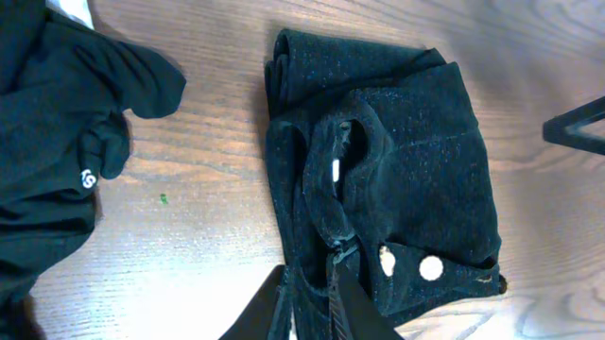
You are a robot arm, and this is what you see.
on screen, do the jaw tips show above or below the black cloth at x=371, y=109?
below
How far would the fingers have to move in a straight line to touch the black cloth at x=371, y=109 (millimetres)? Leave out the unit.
188
